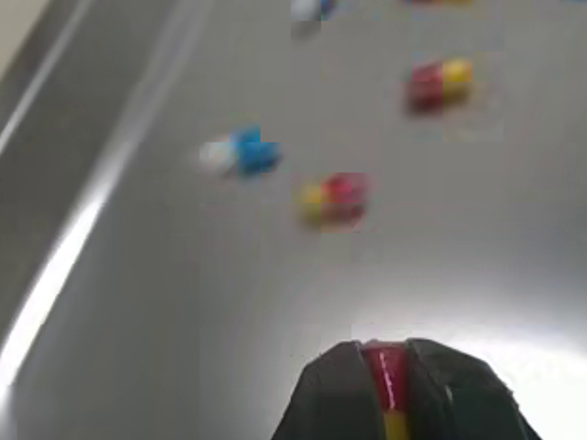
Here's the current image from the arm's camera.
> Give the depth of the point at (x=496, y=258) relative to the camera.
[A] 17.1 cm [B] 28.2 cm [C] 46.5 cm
A
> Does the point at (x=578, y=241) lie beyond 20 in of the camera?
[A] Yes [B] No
B
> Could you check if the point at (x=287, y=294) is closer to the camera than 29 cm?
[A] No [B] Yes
B
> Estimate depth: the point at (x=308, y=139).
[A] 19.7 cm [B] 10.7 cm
A
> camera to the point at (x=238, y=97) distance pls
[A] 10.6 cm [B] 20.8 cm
B
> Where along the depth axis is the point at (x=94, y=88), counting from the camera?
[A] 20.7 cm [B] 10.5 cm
A
